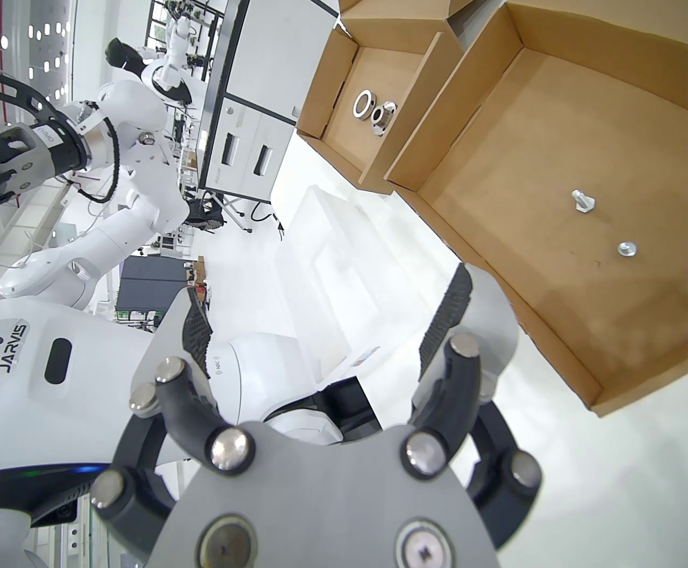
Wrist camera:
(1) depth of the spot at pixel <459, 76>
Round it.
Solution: About 0.27m from the camera.
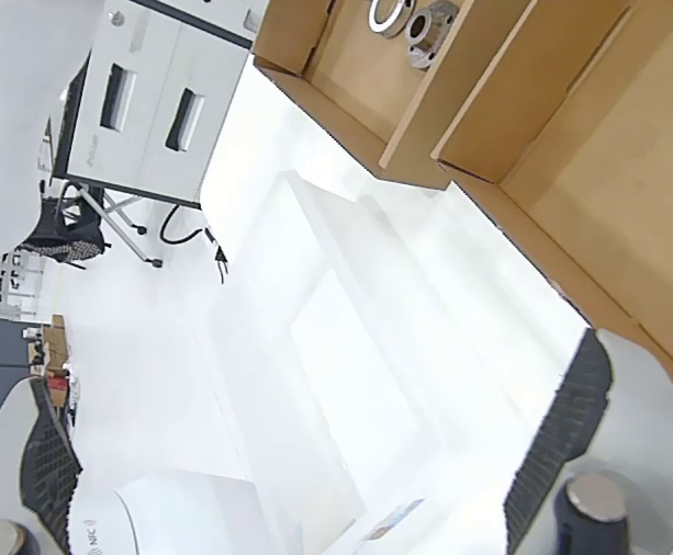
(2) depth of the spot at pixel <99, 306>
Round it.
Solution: About 3.71m from the camera.
